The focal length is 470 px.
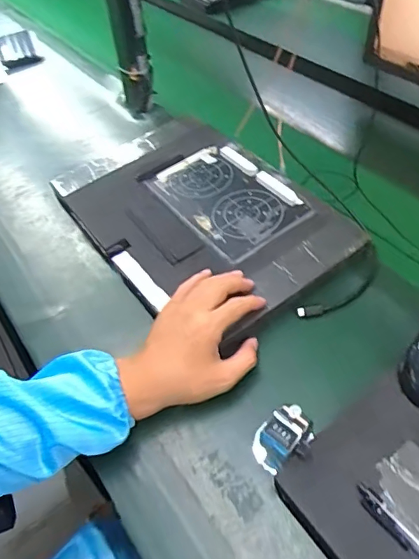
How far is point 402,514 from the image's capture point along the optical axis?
38.2cm

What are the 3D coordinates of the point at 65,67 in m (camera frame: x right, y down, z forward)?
(-0.295, -0.434, 0.930)

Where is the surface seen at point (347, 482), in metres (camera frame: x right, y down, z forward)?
(0.112, 0.163, 0.400)

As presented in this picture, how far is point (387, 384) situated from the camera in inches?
17.68

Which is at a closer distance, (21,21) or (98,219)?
(98,219)

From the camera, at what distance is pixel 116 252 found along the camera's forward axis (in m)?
0.584

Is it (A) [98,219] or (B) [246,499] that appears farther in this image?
(A) [98,219]

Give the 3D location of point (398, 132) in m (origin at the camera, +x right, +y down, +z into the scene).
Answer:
(0.326, -0.254, 0.791)

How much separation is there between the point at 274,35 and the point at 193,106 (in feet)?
1.702

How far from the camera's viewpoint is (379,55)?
73.4 cm

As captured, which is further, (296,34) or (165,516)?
(296,34)

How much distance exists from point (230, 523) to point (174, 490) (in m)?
0.055

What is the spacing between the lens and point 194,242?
574 millimetres

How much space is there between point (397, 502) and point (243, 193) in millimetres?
383

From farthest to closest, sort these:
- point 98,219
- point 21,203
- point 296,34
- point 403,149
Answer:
point 296,34, point 403,149, point 21,203, point 98,219

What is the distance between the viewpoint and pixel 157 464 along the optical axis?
1.474 feet

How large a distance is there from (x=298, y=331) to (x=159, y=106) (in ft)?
1.707

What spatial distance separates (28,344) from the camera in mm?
543

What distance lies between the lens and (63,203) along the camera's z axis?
647mm

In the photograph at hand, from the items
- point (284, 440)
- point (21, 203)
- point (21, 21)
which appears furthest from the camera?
point (21, 21)

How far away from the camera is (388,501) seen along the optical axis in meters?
0.387

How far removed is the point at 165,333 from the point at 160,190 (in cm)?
24.7

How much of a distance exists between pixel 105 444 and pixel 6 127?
0.629 m
